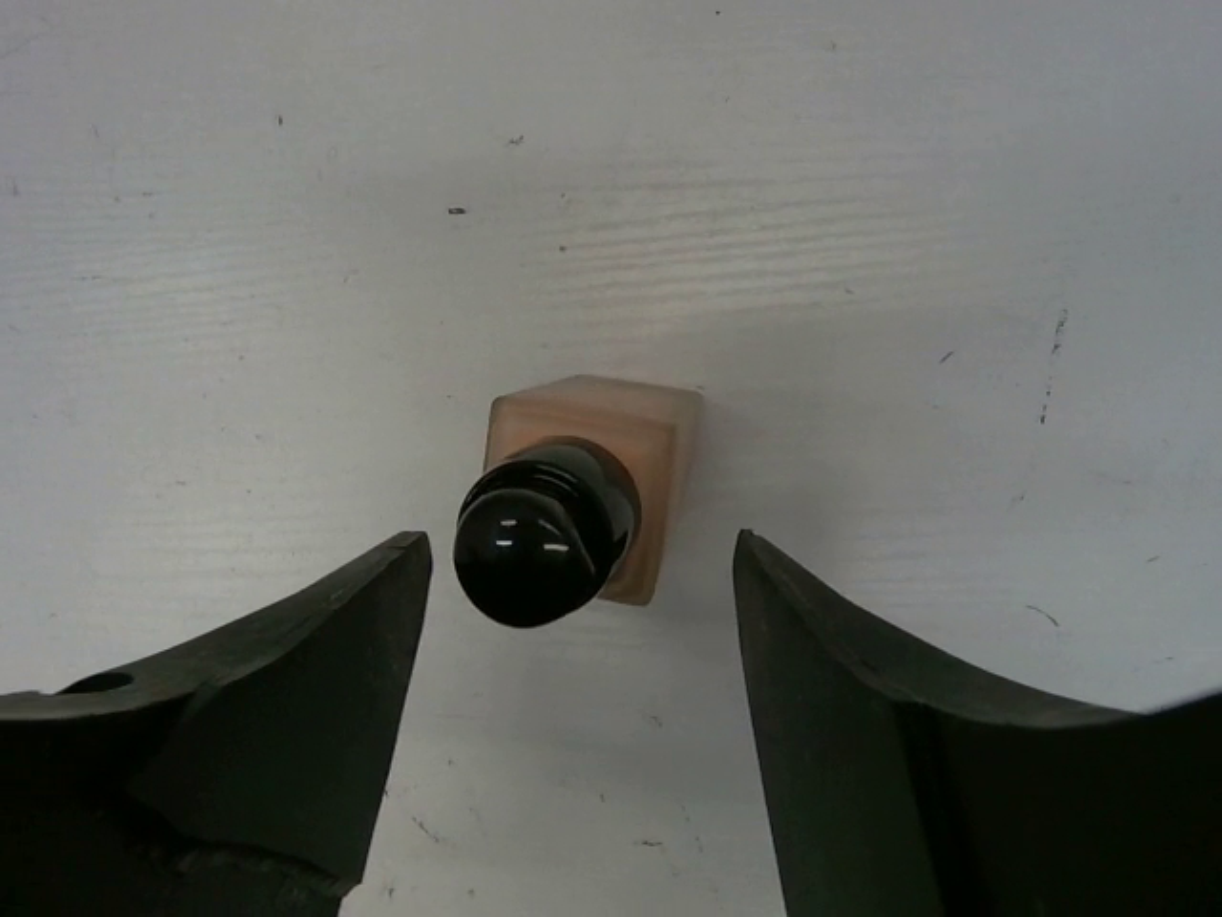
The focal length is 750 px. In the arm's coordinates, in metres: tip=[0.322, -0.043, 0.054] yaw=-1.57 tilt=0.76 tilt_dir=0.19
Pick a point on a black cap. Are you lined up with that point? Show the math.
Black cap: at (545, 520)
Where the gripper would land if lowered vertically: (580, 553)
Error right in the image ≈ 0.007 m, ignoring height (the point only appears left of the landing spot because of the viewpoint)
Error up in the image ≈ 0.018 m
Image right, in the arm's axes = (cos(yaw), sin(yaw)) = (cos(-1.57), sin(-1.57)) = (0.001, -1.000)
Image up, in the arm's axes = (-sin(yaw), cos(yaw)) = (1.000, 0.001)
Move = error right × image right + error up × image up = 0.007 × (0.001, -1.000) + 0.018 × (1.000, 0.001) = (0.018, -0.007) m
Goal = tip + move = (0.322, -0.043) + (0.018, -0.007) = (0.340, -0.050) m
Distance to move = √(0.018² + (-0.007)²) = 0.019 m
Lined up (within 0.02 m)? 0.019 < 0.02, so yes
